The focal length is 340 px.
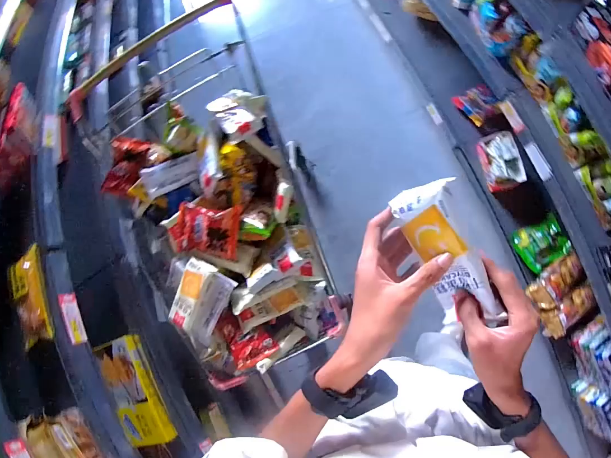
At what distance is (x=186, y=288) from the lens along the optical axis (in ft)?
2.138

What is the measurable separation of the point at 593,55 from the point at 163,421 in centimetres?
130.3

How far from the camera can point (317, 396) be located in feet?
0.979

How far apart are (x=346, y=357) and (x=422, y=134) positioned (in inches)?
47.28

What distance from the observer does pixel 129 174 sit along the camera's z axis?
0.729 m

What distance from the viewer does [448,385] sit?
16.10 inches

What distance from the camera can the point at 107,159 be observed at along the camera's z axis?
2.417 feet

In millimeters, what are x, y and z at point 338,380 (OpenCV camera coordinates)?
(24, 136, 287)

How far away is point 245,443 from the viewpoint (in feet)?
0.991

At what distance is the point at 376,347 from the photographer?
0.272 meters

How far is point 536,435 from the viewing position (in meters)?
0.259

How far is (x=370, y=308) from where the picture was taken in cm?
28.1

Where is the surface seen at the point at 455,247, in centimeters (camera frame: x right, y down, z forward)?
(12.5, 1.5, 26.9)

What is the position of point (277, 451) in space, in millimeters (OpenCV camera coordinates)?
(-44, 229, 306)
